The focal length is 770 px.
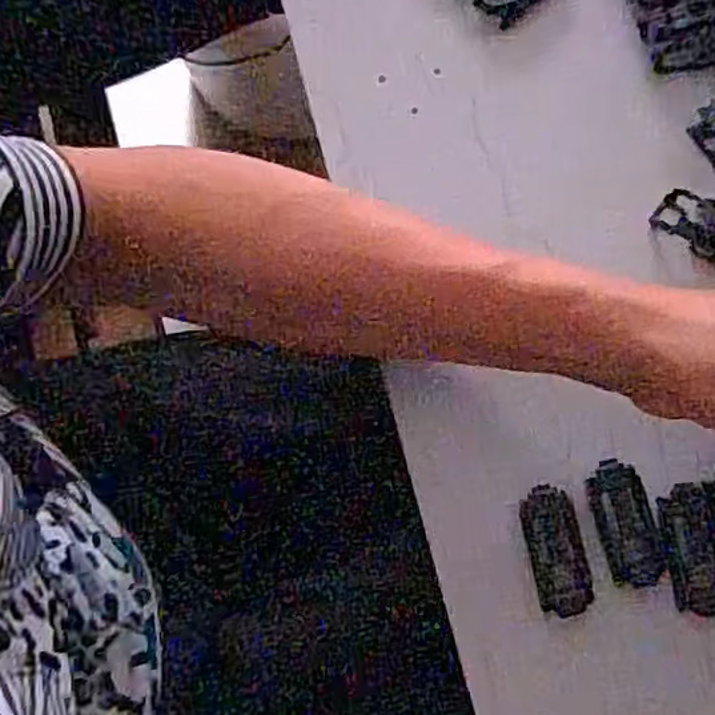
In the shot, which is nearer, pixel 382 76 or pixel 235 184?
pixel 235 184

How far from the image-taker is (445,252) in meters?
0.28

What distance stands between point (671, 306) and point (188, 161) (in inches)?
7.24

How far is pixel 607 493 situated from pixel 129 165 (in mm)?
226

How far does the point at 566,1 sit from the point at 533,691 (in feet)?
1.04

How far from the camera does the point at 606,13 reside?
14.17 inches

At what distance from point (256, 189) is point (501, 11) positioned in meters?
0.17

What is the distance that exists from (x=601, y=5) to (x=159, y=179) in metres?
0.23

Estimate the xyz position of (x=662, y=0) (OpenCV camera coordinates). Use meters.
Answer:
(0.145, -0.169, 0.348)

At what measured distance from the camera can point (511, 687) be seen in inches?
12.23

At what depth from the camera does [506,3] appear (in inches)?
14.54

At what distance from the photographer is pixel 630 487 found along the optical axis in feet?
1.00

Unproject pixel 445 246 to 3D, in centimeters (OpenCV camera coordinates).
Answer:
(3.2, -4.0, 27.6)

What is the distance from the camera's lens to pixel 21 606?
0.919 feet

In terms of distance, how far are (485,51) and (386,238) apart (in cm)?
14.9

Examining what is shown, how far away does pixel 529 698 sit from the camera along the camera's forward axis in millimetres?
308

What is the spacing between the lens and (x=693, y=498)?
0.981ft

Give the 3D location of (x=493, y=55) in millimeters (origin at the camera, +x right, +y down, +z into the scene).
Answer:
(67, -148, 370)

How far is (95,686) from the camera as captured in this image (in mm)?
365

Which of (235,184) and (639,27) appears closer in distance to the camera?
(235,184)
